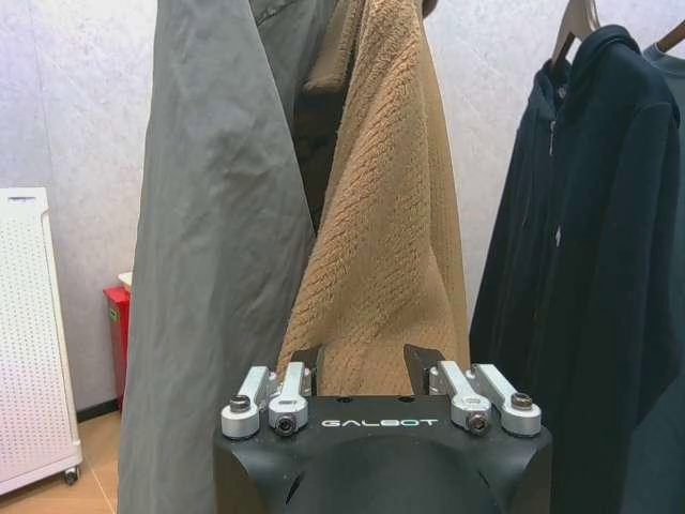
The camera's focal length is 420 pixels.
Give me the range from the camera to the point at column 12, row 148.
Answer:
approx. 1.59 metres
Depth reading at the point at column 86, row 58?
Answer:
approx. 1.70 metres
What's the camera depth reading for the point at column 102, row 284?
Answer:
approx. 1.87 metres
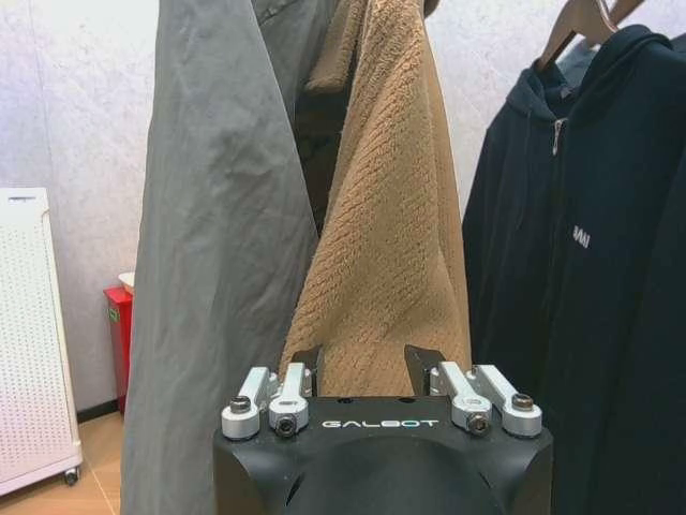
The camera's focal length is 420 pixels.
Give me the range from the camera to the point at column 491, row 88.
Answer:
approx. 1.86 metres
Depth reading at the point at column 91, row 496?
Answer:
approx. 1.52 metres
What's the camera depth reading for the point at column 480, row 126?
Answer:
approx. 1.91 metres
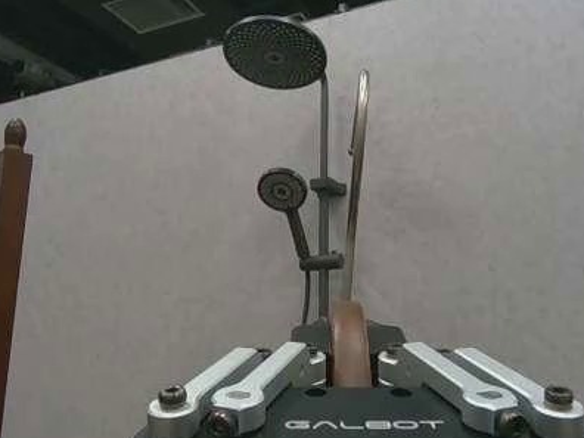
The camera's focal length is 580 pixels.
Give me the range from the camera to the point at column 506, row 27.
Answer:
approx. 1.38 metres
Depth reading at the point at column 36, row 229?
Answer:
approx. 1.96 metres
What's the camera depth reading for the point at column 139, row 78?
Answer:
approx. 1.92 metres
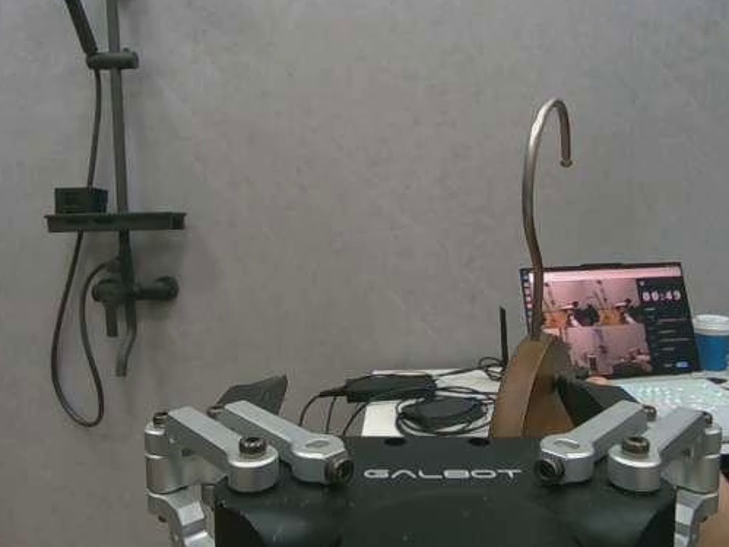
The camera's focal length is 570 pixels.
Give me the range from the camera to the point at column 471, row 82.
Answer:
approx. 1.31 metres
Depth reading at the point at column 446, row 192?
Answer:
approx. 1.34 metres
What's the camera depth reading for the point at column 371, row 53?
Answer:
approx. 1.32 metres
